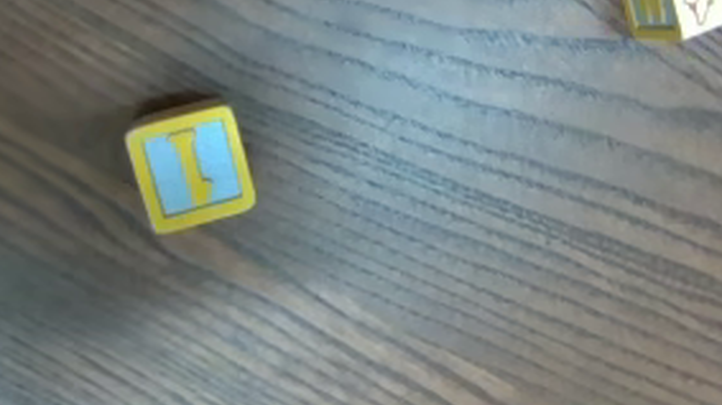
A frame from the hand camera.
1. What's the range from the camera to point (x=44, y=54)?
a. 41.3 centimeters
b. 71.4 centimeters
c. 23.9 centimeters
c. 23.9 centimeters
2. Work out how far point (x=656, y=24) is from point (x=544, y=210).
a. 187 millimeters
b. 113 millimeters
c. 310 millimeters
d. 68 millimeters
d. 68 millimeters
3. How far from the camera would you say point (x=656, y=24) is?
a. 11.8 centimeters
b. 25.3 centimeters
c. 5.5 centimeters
b. 25.3 centimeters
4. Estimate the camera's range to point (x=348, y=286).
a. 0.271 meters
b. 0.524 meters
a. 0.271 meters
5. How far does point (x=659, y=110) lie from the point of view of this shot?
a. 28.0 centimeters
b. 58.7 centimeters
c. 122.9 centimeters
a. 28.0 centimeters
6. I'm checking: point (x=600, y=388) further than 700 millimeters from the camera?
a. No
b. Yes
a. No
